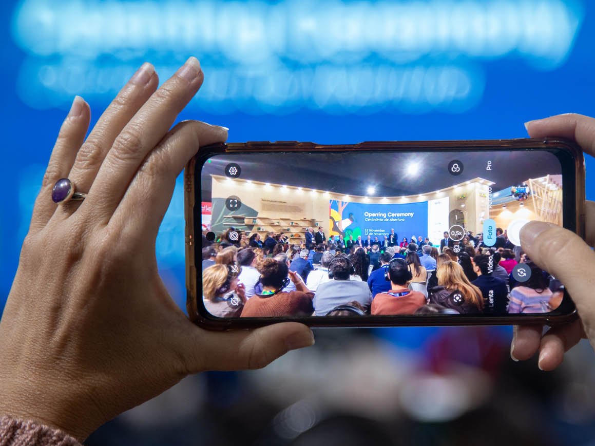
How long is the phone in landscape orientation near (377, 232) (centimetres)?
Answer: Best guess, 16.6 cm.
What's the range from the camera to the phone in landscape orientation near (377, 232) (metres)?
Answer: It's 0.212 m away.
